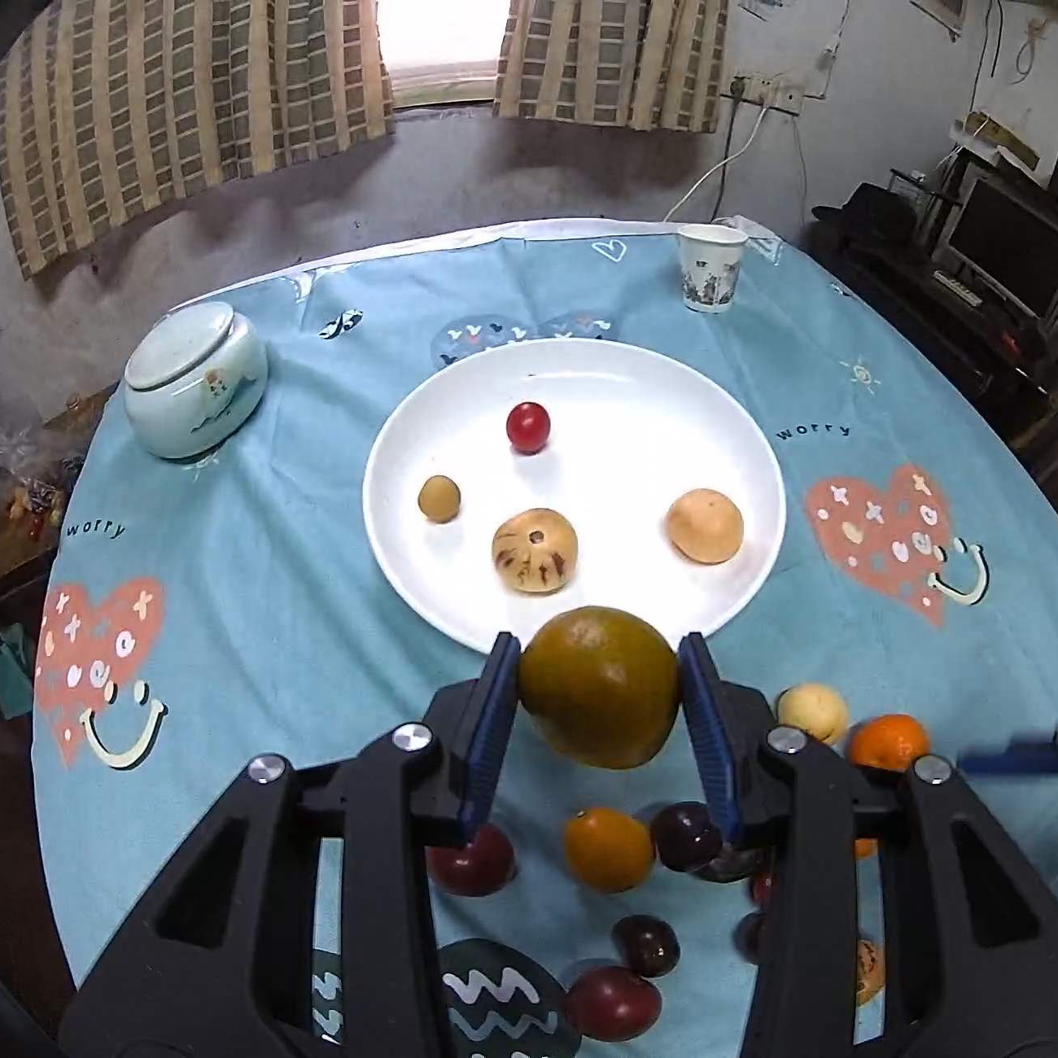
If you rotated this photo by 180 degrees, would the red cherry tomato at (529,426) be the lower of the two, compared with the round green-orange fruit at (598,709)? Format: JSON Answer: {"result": "yes"}
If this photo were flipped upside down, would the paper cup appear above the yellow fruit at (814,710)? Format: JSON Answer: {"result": "no"}
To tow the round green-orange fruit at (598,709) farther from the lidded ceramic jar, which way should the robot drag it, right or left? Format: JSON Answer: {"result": "right"}
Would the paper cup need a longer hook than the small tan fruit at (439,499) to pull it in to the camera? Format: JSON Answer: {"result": "yes"}
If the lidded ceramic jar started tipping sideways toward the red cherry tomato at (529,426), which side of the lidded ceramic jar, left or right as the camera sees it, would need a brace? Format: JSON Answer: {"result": "right"}
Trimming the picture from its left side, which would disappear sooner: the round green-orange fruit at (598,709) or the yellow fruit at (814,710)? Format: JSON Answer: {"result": "the round green-orange fruit"}
